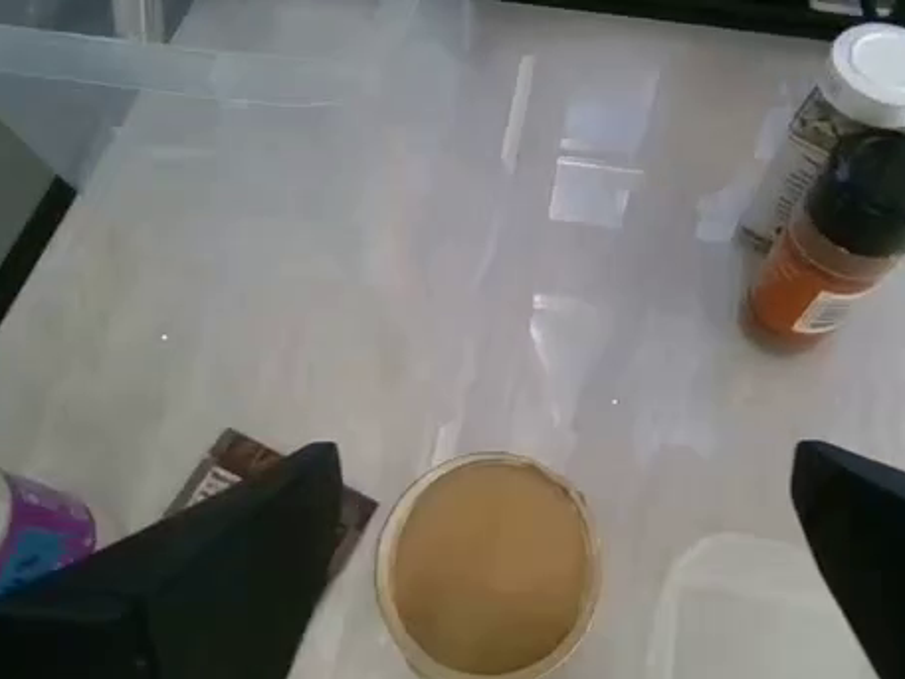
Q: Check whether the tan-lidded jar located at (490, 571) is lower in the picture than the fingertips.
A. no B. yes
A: B
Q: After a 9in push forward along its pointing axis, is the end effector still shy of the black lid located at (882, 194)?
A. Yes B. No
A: B
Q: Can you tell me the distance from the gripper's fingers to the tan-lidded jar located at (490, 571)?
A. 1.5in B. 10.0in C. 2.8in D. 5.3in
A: C
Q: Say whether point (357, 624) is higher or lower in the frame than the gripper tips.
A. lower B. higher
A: A
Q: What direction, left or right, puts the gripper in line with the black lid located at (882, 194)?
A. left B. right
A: B
